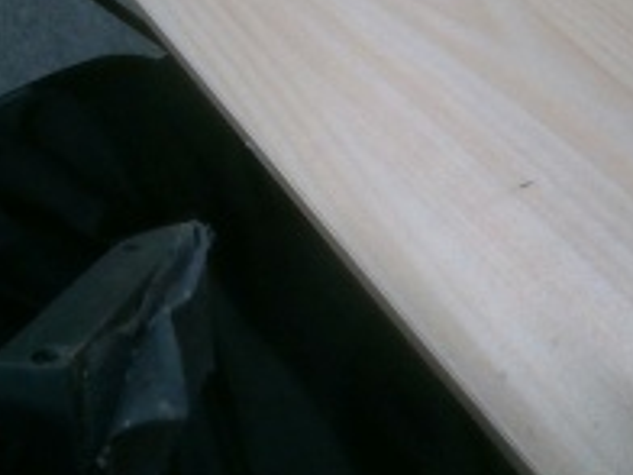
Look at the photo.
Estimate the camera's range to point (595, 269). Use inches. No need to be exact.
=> 5 in.
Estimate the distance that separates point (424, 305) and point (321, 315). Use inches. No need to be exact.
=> 4 in.
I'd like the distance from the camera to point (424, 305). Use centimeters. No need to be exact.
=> 14 cm.
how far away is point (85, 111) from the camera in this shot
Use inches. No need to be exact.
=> 13 in.
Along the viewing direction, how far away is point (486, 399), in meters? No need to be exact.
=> 0.13 m.
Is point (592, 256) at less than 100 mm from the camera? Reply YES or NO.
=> NO.
